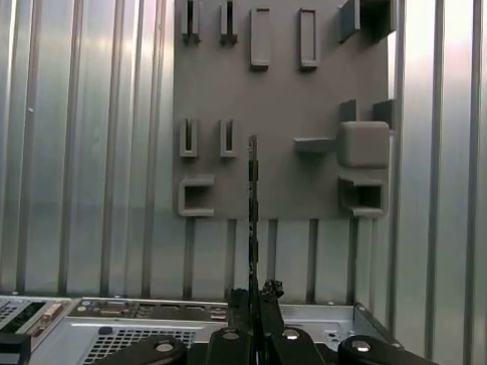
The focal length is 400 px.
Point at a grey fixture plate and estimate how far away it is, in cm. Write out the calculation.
Position in the image: (264, 68)
Endpoints: (174, 104), (392, 107)
Size in pixels = sqrt((392 - 174)^2 + (107 - 104)^2) = 218 px
Physical size ≈ 19.8 cm
Distance = focal length * physical size / size in pixels = 400 * 19.8 / 218 = 36.3 cm
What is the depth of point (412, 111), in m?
0.391
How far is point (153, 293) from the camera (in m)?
0.377
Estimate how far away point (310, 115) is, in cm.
38.1
